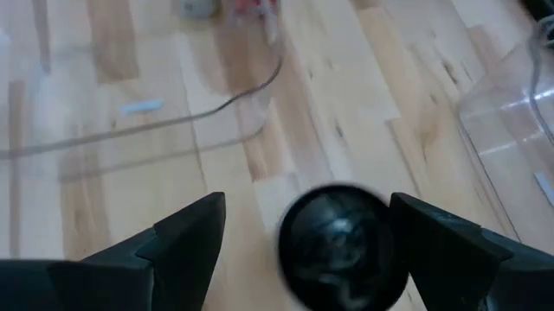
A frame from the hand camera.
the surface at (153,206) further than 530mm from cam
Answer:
No
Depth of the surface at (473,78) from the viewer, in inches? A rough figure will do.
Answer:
13in
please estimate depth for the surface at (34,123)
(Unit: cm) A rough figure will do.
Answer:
28cm
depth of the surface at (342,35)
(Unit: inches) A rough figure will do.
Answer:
13in
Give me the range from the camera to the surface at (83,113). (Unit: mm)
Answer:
291mm
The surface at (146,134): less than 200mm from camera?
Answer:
No
